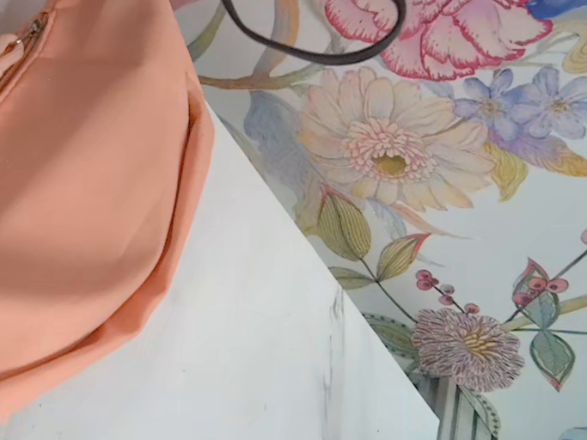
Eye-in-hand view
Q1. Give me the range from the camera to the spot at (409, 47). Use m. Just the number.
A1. 0.417

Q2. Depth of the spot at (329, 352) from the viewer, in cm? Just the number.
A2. 44.7

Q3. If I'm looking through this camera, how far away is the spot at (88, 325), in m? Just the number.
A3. 0.242

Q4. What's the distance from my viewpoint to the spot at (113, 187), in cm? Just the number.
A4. 26.5

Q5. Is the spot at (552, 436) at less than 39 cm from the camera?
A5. no

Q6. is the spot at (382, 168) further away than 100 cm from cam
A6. no

